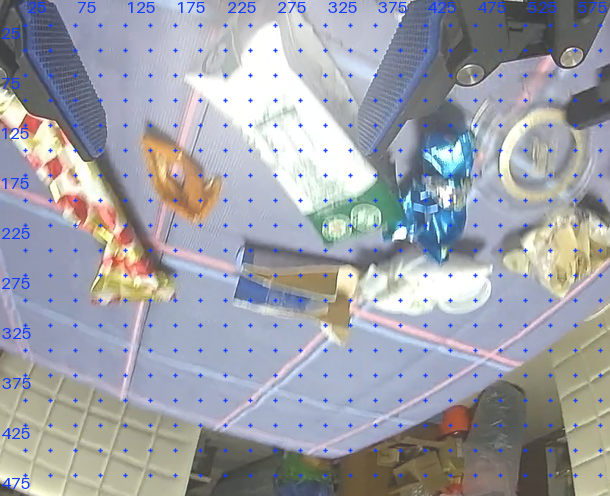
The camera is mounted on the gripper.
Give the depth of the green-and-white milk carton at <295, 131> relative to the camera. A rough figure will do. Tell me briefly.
The depth is 133 millimeters.

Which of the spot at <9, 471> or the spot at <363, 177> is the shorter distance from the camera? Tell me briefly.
It looks like the spot at <363, 177> is nearer.

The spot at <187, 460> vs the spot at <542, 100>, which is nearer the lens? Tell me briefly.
The spot at <542, 100>, by the look of it.

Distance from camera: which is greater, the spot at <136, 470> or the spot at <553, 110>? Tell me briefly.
The spot at <136, 470> is deeper.

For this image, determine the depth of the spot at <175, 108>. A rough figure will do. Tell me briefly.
I'd say 183 millimeters.

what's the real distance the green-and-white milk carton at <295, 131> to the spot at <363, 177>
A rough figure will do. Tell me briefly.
Estimated: 34 millimeters.

